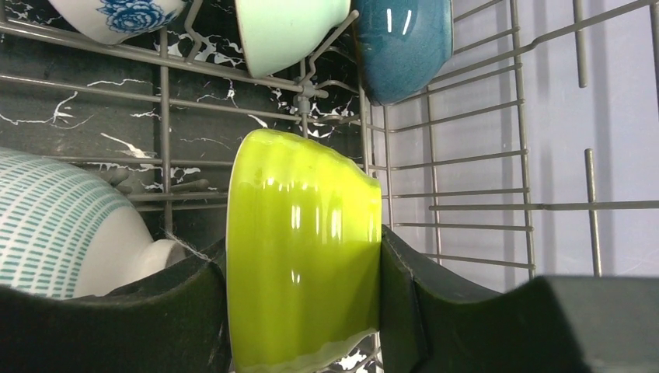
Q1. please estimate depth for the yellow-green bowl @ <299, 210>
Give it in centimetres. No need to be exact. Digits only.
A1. 10

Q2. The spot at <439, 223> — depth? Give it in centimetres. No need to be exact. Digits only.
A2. 32

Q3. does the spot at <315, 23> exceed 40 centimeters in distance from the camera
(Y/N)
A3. N

